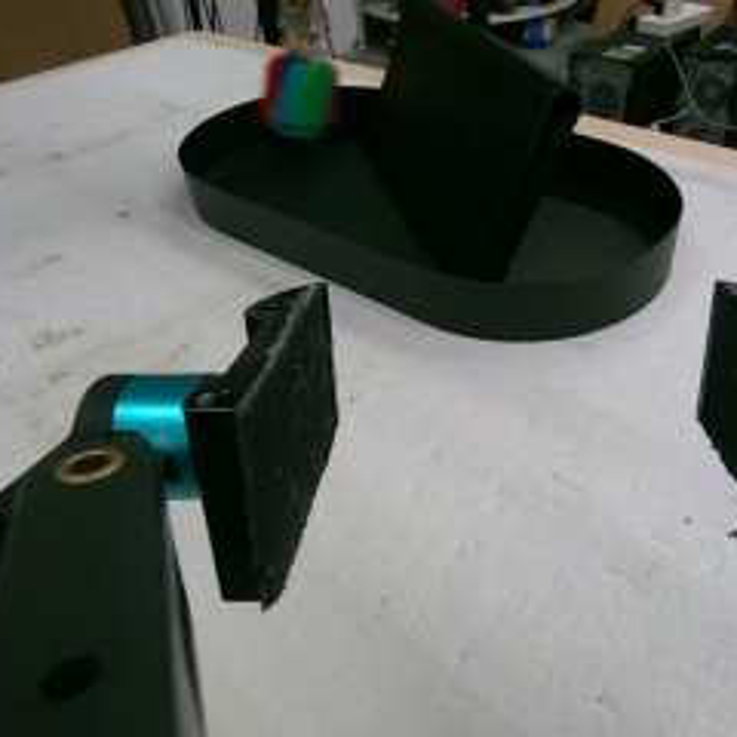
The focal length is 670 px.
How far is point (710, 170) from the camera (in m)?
0.403
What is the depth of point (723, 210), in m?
0.363
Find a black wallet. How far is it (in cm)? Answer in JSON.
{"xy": [474, 121], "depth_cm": 31.0}
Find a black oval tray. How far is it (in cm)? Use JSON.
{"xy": [287, 191], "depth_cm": 40.0}
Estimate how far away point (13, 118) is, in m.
0.517
